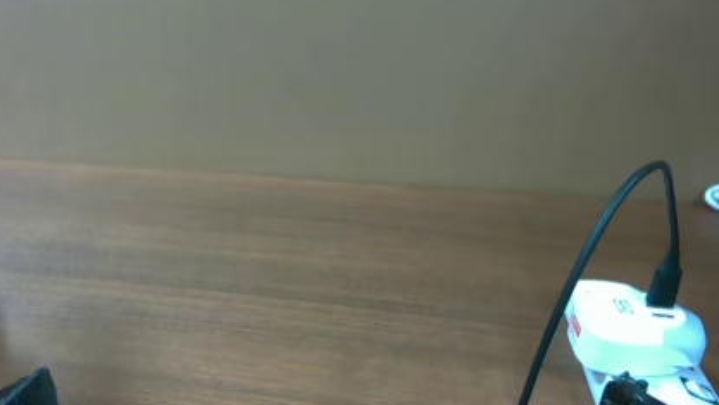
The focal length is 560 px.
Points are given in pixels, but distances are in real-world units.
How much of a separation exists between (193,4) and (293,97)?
0.138 metres

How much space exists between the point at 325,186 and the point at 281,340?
0.850 feet

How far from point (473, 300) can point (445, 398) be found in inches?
4.28

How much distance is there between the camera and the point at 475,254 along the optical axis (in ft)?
1.633

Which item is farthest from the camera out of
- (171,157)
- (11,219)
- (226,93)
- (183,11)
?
(171,157)

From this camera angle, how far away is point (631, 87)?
1.851ft

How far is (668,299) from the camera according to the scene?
1.095ft

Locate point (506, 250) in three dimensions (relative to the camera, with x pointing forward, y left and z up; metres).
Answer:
(0.506, -0.130, -0.043)

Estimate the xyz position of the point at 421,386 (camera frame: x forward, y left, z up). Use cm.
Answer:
(35.0, -3.8, -11.5)

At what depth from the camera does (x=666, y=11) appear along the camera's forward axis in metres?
0.530

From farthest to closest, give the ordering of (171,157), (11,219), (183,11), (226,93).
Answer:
(171,157), (226,93), (183,11), (11,219)

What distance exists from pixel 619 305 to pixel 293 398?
0.200m

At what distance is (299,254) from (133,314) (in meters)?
0.146

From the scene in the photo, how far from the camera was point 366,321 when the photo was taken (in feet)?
1.335

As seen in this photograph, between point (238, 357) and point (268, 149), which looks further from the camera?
point (268, 149)

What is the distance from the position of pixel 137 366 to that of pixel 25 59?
1.411 ft

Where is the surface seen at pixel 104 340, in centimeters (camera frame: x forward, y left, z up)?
(37.4, 17.5, -9.5)

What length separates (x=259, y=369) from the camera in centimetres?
35.5

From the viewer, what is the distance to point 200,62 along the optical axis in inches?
23.09

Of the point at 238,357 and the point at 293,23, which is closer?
the point at 238,357

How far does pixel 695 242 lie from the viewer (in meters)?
0.535

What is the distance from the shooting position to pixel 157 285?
1.429 ft
